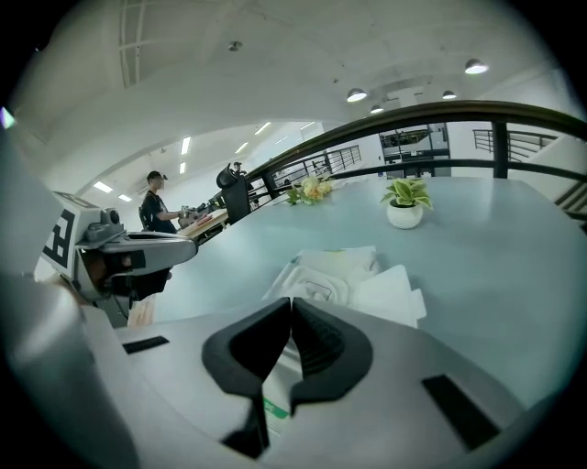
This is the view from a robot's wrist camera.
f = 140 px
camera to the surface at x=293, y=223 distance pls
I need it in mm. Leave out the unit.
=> 397
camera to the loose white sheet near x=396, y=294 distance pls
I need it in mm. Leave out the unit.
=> 85
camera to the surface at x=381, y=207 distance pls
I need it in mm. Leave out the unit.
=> 300
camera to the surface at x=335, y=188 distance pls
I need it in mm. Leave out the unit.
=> 594
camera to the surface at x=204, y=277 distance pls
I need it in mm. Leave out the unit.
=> 304
